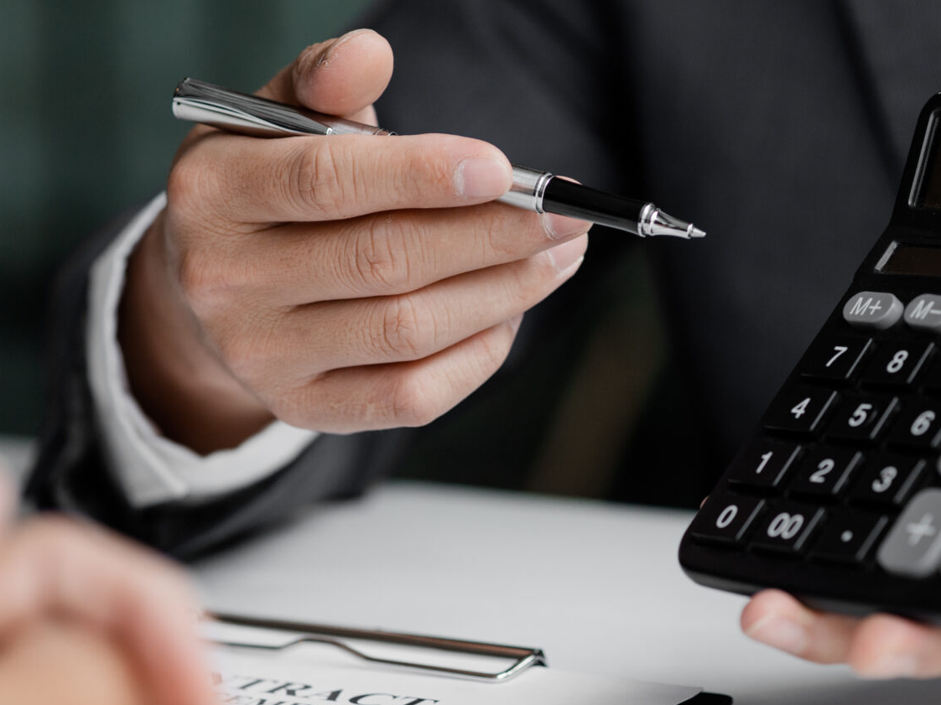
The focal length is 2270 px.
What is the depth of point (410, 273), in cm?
64.7
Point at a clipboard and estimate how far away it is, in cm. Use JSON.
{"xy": [456, 670], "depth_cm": 60.5}
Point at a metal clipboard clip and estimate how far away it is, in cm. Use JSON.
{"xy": [386, 637], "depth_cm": 63.1}
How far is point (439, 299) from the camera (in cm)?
66.1
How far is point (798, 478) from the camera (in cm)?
55.4
